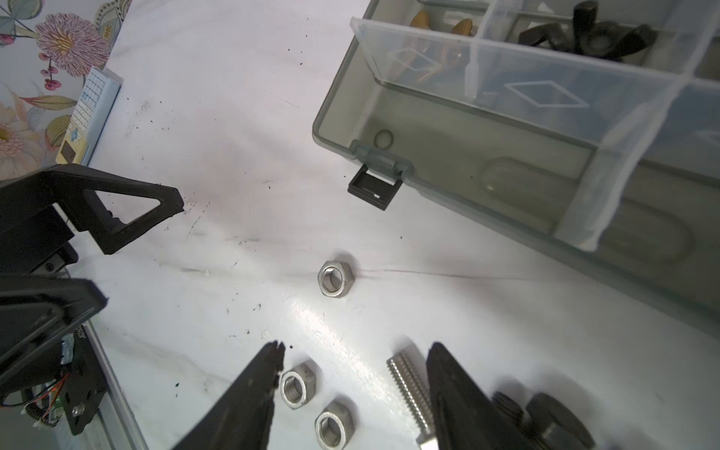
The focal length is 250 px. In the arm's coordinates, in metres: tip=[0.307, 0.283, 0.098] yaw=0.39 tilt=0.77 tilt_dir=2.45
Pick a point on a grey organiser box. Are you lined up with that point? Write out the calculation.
Grey organiser box: at (523, 164)
Spot straight below the gripper: (400, 317)
Gap right in the image ≈ 0.080 m
Gap up in the image ≈ 0.087 m
Image right, in the arm's axes = (cos(yaw), sin(yaw)) = (cos(0.39), sin(0.39)) = (0.925, 0.380)
Image up, in the arm's axes = (-sin(yaw), cos(yaw)) = (-0.380, 0.925)
Move = gap right × image right + gap up × image up = 0.080 × (0.925, 0.380) + 0.087 × (-0.380, 0.925) = (0.041, 0.111) m
Goal = tip + move = (0.307, 0.283) + (0.041, 0.111) = (0.348, 0.394) m
Length of the move = √(0.041² + 0.111²) = 0.118 m
Lined up (within 0.02 m)? 0.118 ≥ 0.02, so no
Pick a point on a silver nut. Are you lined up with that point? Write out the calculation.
Silver nut: at (336, 278)
Spot straight below the gripper: (400, 317)
Gap right in the image ≈ -0.048 m
Gap up in the image ≈ 0.023 m
Image right, in the arm's axes = (cos(yaw), sin(yaw)) = (cos(0.39), sin(0.39)) = (0.925, 0.380)
Image up, in the arm's axes = (-sin(yaw), cos(yaw)) = (-0.380, 0.925)
Move = gap right × image right + gap up × image up = -0.048 × (0.925, 0.380) + 0.023 × (-0.380, 0.925) = (-0.053, 0.003) m
Goal = tip + move = (0.307, 0.283) + (-0.053, 0.003) = (0.254, 0.286) m
Length of the move = √((-0.053)² + 0.003²) = 0.053 m
Lined up (within 0.02 m)? 0.053 ≥ 0.02, so no
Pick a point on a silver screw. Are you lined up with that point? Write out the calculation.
Silver screw: at (411, 386)
Spot straight below the gripper: (400, 317)
Gap right in the image ≈ 0.009 m
Gap up in the image ≈ -0.034 m
Image right, in the arm's axes = (cos(yaw), sin(yaw)) = (cos(0.39), sin(0.39)) = (0.925, 0.380)
Image up, in the arm's axes = (-sin(yaw), cos(yaw)) = (-0.380, 0.925)
Move = gap right × image right + gap up × image up = 0.009 × (0.925, 0.380) + (-0.034) × (-0.380, 0.925) = (0.021, -0.028) m
Goal = tip + move = (0.307, 0.283) + (0.021, -0.028) = (0.328, 0.255) m
Length of the move = √(0.021² + (-0.028)²) = 0.035 m
Lined up (within 0.02 m)? 0.035 ≥ 0.02, so no
